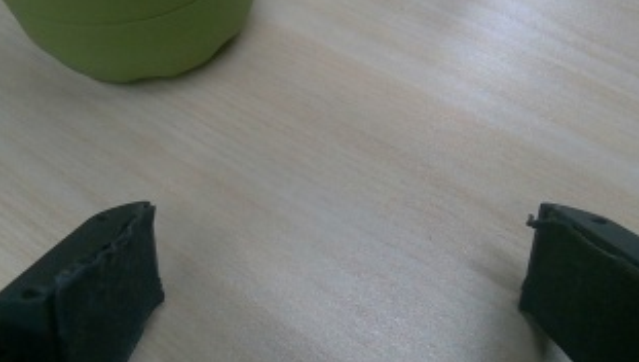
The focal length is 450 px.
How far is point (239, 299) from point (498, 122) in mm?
87

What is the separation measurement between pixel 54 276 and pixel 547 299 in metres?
0.083

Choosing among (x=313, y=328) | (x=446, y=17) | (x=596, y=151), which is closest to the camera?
(x=313, y=328)

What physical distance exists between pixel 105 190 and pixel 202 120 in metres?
0.032

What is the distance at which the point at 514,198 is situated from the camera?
118mm

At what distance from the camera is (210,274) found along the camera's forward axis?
0.340 feet

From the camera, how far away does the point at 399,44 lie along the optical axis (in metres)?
0.143

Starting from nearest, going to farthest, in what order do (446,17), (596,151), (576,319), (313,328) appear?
(576,319) < (313,328) < (596,151) < (446,17)

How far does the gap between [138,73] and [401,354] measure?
99 millimetres

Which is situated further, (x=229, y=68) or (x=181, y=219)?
(x=229, y=68)

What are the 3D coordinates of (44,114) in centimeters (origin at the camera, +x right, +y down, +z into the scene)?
(-7.9, -1.9, 12.4)

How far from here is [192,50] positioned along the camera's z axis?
12.2 cm

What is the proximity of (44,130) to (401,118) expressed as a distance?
0.331 feet

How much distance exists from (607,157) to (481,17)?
2.33 inches

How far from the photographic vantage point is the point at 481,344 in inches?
3.91

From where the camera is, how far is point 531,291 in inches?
3.48

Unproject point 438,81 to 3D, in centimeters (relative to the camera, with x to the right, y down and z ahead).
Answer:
(3.5, -3.0, 13.6)

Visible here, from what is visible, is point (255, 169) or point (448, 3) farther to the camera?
point (448, 3)

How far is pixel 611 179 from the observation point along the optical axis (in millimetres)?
122

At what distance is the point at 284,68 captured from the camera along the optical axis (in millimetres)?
136

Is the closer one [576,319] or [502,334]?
[576,319]

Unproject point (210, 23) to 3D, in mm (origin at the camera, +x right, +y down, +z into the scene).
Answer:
(-29, -42, 119)

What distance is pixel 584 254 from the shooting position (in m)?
0.074
